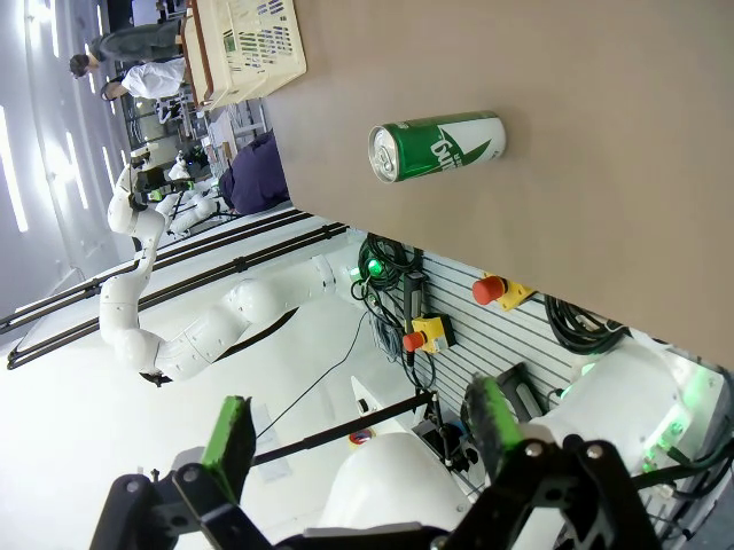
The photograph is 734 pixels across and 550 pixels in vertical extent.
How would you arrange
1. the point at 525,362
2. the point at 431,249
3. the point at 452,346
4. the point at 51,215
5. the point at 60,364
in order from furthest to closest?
1. the point at 51,215
2. the point at 60,364
3. the point at 452,346
4. the point at 525,362
5. the point at 431,249

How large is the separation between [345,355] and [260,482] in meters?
0.70

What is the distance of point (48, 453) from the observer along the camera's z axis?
1343mm

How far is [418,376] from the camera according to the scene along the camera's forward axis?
113.9cm

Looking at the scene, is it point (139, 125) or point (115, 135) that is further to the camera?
point (139, 125)

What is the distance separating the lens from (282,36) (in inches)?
28.29

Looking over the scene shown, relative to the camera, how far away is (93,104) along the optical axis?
5.03 meters

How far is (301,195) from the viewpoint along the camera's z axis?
1.08 m

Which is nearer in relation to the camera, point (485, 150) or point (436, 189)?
point (485, 150)

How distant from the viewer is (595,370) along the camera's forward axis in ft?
1.51

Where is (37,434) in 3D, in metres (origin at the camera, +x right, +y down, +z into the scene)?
(-1.461, 0.675, 1.338)

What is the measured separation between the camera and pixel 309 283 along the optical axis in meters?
1.07

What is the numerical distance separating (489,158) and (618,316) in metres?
0.20

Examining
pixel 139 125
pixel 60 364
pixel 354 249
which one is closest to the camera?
pixel 354 249

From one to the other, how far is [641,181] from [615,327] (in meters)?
0.25

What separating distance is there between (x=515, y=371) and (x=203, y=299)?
1.33 meters

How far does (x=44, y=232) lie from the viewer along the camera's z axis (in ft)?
9.70

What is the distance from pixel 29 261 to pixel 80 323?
1.89 meters

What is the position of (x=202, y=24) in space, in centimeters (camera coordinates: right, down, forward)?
(-31.3, -49.7, 64.3)

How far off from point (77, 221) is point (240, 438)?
4.97 m

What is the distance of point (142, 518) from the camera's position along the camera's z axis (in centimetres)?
8.4

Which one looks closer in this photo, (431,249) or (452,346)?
(431,249)

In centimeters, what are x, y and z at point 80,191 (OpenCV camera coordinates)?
(-345.2, -111.0, 410.9)
